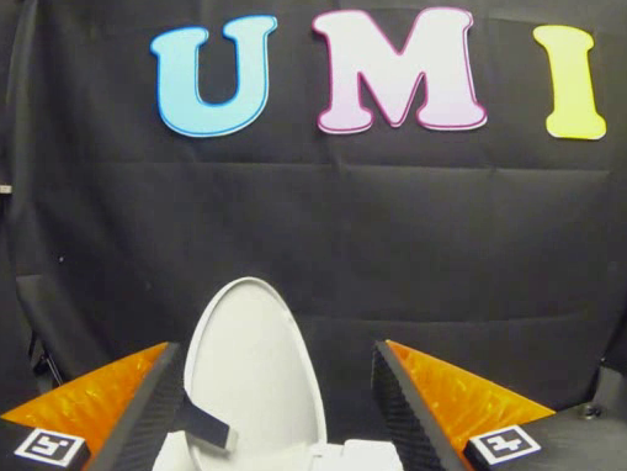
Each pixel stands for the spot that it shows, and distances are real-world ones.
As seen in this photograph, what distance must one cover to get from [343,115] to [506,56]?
402 mm

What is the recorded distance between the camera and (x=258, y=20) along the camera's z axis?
0.769 m

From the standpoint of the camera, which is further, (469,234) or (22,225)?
(22,225)

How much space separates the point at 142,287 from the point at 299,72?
67.9 cm

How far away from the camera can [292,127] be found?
790 mm

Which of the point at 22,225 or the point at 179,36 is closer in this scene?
the point at 179,36

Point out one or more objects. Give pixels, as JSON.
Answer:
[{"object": "toilet lid", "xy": [254, 393]}]

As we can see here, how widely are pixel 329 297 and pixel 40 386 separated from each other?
1.027 m

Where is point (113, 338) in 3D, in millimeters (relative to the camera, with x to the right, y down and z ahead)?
(-525, 333, 963)

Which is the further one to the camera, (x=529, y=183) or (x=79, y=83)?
(x=79, y=83)

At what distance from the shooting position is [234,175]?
82.4 centimetres

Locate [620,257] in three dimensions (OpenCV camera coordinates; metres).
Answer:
(0.738, 0.087, 0.765)

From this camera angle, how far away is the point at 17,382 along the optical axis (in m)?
0.951

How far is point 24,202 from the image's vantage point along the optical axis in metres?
0.931

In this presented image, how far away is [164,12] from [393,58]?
1.904 ft

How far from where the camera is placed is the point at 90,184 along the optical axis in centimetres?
88.9

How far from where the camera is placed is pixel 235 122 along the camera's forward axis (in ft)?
2.639

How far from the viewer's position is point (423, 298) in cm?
82.4
